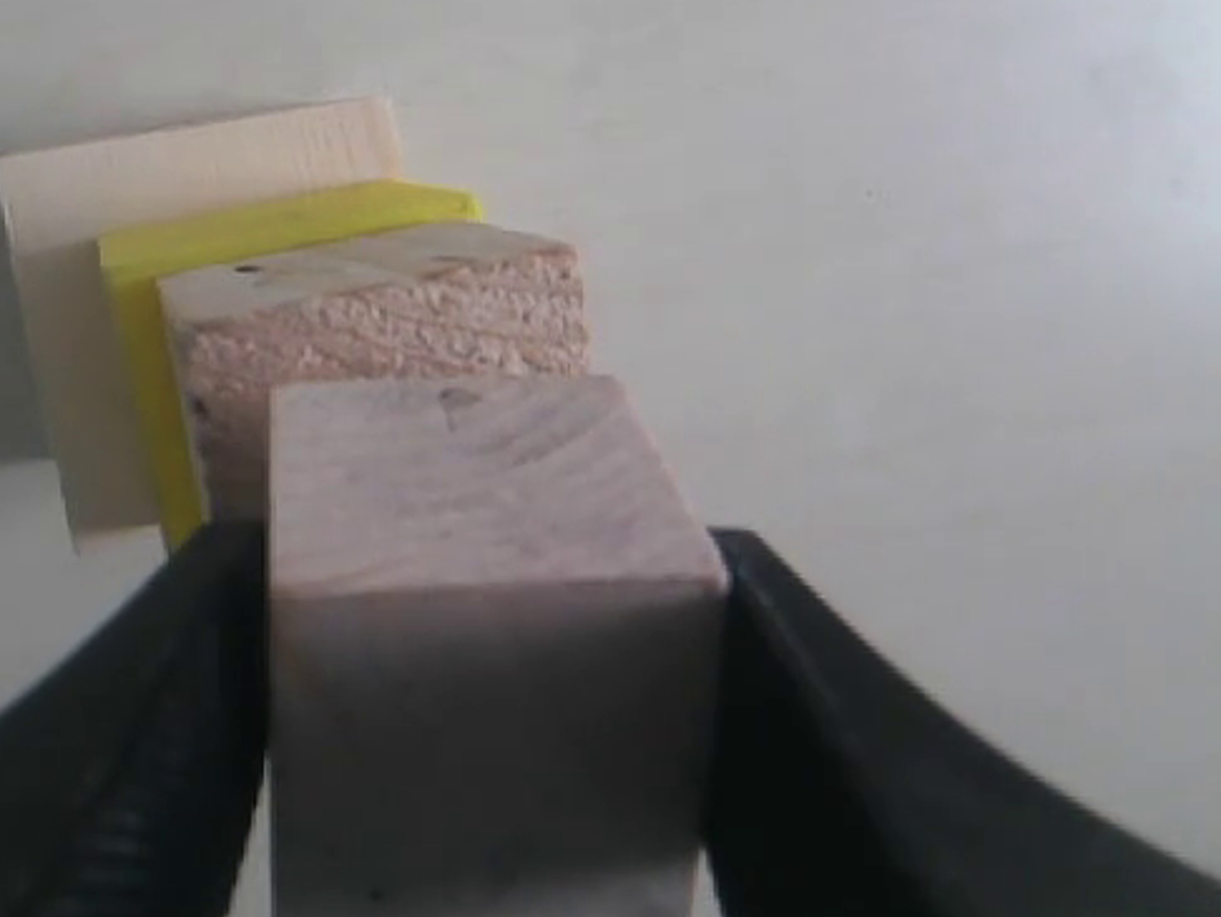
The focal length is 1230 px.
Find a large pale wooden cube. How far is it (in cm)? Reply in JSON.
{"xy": [496, 576], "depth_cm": 10.0}
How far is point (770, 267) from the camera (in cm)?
37.6
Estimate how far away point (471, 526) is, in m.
0.10
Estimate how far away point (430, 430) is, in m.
0.12
